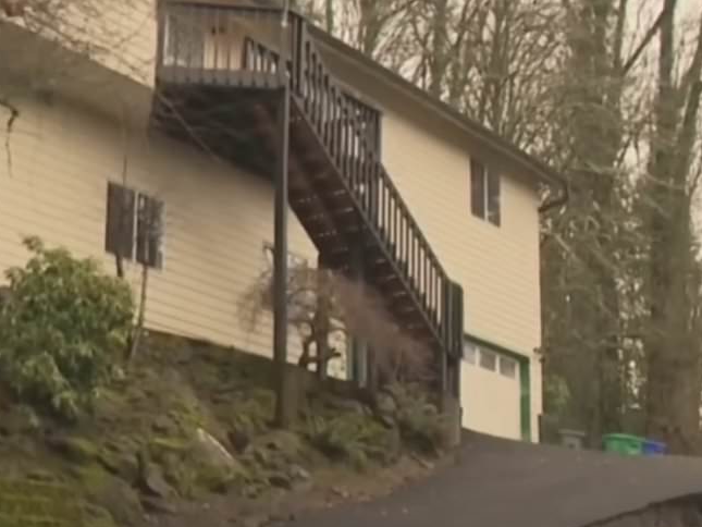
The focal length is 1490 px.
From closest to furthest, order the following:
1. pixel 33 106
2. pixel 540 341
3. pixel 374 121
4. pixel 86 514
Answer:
pixel 86 514, pixel 33 106, pixel 374 121, pixel 540 341

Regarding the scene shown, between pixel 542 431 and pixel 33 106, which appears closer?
pixel 33 106

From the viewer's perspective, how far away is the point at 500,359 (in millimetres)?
23918

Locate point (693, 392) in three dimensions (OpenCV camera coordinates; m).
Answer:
(7.06, 2.66, 30.96)

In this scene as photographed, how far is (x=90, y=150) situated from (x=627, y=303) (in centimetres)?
1576

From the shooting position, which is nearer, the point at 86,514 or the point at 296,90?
the point at 86,514

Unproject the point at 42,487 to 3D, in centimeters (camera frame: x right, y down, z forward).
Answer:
(-245, 178, 1176)

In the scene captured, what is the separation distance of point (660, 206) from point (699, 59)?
400 centimetres

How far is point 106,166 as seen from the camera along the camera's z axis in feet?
58.1

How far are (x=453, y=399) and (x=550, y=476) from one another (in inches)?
88.9

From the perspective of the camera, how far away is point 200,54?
17817 mm

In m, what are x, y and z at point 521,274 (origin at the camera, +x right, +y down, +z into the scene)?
(2.82, 0.19, 24.73)

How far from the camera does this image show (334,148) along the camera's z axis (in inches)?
703

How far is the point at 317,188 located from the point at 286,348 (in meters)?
2.08

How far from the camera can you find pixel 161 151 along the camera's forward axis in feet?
60.5

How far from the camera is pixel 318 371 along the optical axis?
17.5 m

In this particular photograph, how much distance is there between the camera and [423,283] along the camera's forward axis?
18951mm

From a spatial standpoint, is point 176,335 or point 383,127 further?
point 383,127

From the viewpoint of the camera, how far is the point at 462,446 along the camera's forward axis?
1855 cm

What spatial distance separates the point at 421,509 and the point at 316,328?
10.8ft

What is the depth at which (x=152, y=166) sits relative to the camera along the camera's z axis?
721 inches

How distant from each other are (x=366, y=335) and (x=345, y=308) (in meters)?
0.51

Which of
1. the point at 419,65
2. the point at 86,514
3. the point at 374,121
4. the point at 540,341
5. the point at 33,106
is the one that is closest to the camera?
the point at 86,514
